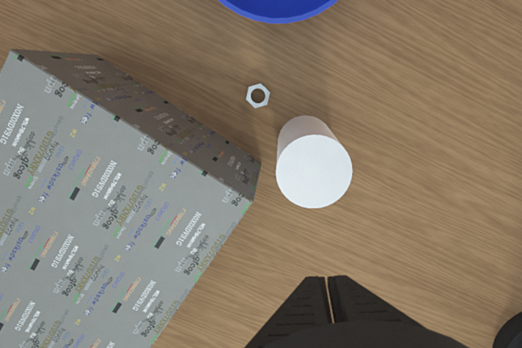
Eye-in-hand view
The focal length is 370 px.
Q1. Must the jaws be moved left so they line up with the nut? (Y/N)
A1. Y

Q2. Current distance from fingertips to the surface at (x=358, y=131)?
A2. It measures 19.1 centimeters.

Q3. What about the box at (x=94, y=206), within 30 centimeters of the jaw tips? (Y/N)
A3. Y

